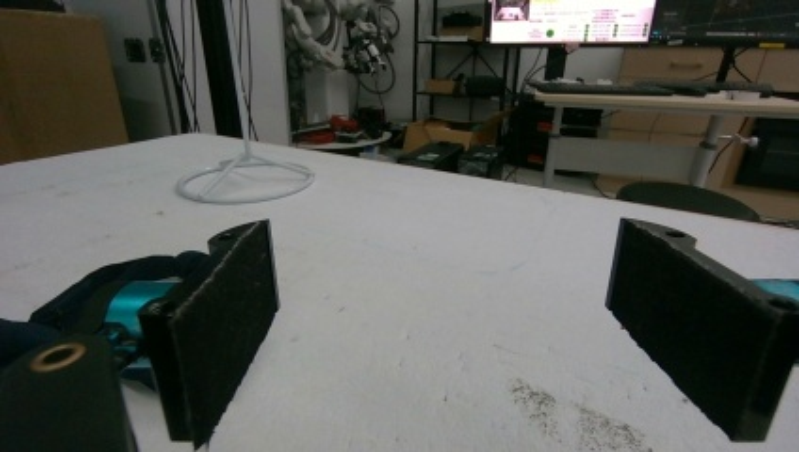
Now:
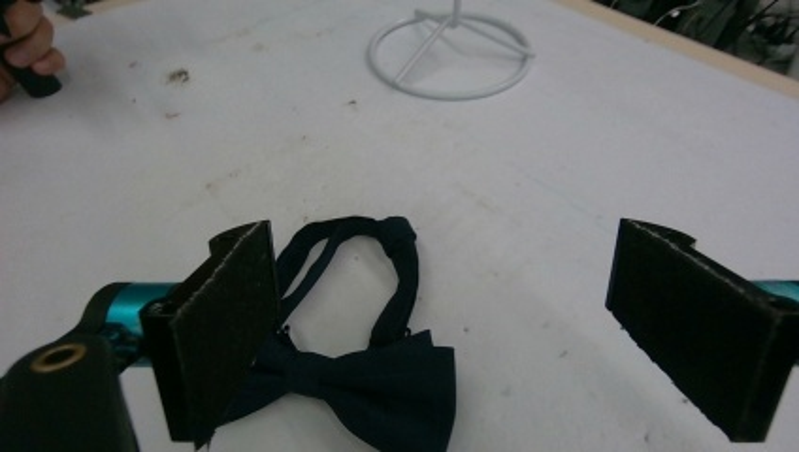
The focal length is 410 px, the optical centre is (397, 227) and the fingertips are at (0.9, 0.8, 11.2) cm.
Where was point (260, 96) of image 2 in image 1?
[63, 219]
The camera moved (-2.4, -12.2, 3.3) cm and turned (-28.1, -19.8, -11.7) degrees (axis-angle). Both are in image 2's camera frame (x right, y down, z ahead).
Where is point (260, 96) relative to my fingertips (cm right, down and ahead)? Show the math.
Match in image 1: (63, 219)
Lens distortion: small
Without the rotation = (63, 219) rotated by (28.1, 19.8, 11.7) degrees = (248, -34)
Disparity in y = -34 − 96 = -130 px
Pixels from centre = -34 − 227 = -261 px
Depth = (focal length × move down − pixels from centre × move ahead) / disparity = (410 × (-12.2) − (-261) × 3.3) / (-130) = (-5002 − (-861.3)) / (-130) = -4140.7 / (-130) = 31.9 cm
Right of the camera = (x − centre x) × depth / focal length = (260 − 397) × 31.9 / 410 = -10.7 cm
Down from the camera = (y − centre y) × depth / focal length = (96 − 227) × 31.9 / 410 = -10.2 cm
Offset = (right, down, depth) − fingertips = (-10.7, -10.2, 31.9) − (0.9, 0.8, 11.2) = (-11.6, -11.0, 20.7) cm
Between the fingers? no
